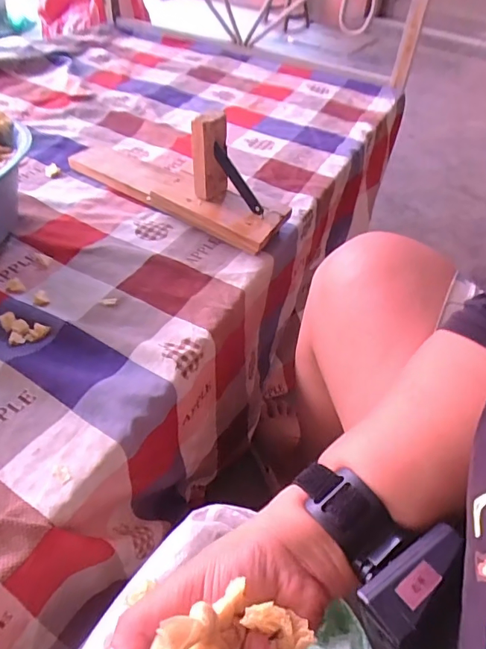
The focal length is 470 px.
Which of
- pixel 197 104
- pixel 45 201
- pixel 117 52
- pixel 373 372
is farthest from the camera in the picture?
pixel 117 52

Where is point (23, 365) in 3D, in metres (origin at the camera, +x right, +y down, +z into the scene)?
(-0.195, 0.036, 0.423)

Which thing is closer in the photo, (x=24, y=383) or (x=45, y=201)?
(x=24, y=383)

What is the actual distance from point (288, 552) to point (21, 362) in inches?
11.34

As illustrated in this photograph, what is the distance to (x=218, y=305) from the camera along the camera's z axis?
1.655 ft

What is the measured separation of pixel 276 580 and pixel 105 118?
2.568ft

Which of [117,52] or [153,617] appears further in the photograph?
[117,52]

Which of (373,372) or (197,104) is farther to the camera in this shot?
(197,104)

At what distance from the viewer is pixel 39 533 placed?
329mm

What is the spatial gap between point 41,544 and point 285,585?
178 mm

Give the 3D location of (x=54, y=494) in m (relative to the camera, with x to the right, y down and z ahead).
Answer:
(-0.139, 0.125, 0.350)

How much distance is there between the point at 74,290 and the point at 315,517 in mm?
361

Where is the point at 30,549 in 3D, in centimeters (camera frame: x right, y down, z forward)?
(-14.4, 15.2, 32.2)

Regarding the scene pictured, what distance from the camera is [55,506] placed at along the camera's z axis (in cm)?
34.4

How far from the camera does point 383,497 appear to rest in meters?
0.277

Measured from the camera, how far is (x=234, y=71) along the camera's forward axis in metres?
1.028

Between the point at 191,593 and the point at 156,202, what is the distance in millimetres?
471

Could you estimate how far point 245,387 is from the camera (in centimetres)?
63.5

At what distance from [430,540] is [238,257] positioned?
382 mm

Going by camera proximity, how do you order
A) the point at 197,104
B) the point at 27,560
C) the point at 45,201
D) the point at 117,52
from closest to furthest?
the point at 27,560, the point at 45,201, the point at 197,104, the point at 117,52

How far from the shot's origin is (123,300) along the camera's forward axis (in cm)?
50.3

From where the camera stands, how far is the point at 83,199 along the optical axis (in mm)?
635

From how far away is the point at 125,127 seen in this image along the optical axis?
0.787 meters
